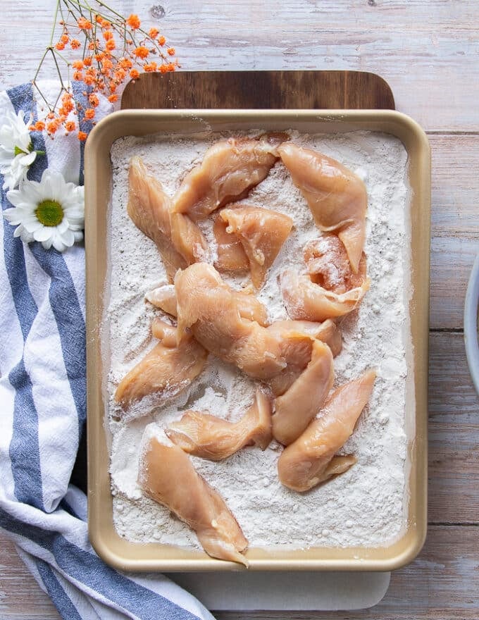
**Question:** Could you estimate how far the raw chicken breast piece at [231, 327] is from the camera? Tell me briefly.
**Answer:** It's 68.7 centimeters away.

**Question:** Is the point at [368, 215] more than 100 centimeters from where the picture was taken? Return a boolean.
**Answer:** False

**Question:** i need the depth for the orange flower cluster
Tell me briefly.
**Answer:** Maybe 70.2 centimeters.

